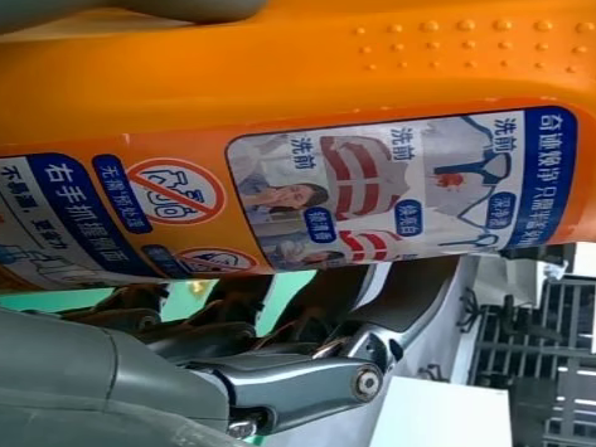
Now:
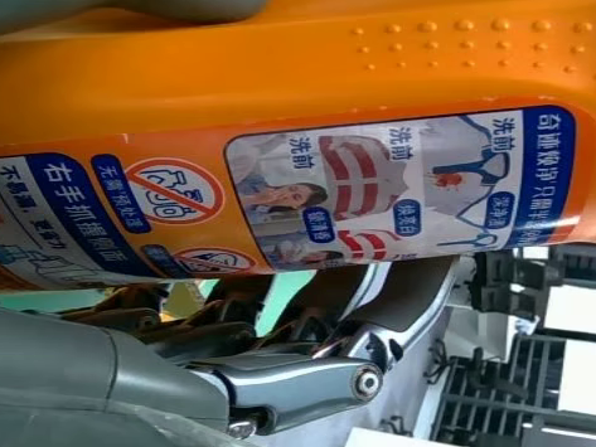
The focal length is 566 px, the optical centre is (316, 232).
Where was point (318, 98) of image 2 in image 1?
moved
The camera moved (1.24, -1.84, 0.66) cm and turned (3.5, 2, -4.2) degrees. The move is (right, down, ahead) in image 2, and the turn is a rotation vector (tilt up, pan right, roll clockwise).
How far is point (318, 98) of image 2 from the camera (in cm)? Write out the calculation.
Match in image 1: it moved, so can't triangulate
Depth ~ 9.8 cm
